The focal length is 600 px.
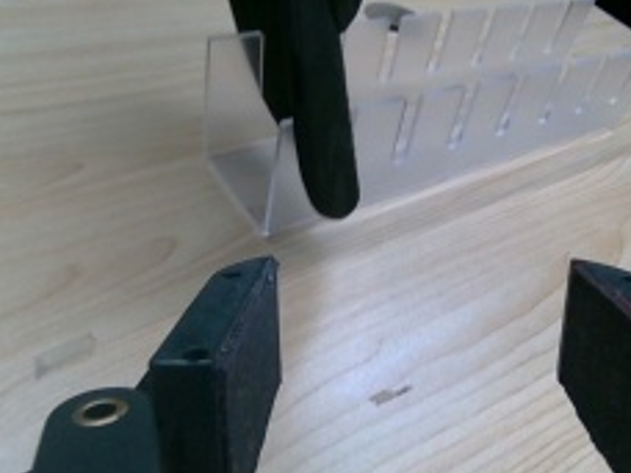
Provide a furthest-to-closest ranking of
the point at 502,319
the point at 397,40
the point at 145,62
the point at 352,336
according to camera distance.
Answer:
1. the point at 145,62
2. the point at 397,40
3. the point at 502,319
4. the point at 352,336

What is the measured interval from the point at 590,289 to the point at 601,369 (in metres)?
0.012

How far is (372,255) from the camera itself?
293mm

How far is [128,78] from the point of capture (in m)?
0.357

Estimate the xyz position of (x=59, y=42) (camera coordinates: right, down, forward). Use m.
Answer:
(-0.149, -0.113, 0.371)

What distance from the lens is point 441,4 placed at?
0.523 metres

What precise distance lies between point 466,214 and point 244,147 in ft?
0.413

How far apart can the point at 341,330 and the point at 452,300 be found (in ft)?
0.196

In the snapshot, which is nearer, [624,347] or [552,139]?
[624,347]

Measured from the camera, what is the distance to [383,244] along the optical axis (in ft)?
0.983

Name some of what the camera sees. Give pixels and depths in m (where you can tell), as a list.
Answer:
- clear slotted rack (471, 92)
- black cloth (314, 65): 0.191 m

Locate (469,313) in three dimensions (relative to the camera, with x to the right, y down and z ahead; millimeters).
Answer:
(73, 37, 279)

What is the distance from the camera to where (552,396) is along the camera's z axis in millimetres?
253

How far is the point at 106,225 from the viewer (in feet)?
0.911

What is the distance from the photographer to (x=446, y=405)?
0.792ft

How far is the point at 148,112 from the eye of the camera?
33.9cm

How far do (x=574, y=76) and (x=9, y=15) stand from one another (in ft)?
1.108

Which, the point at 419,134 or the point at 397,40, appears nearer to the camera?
the point at 419,134
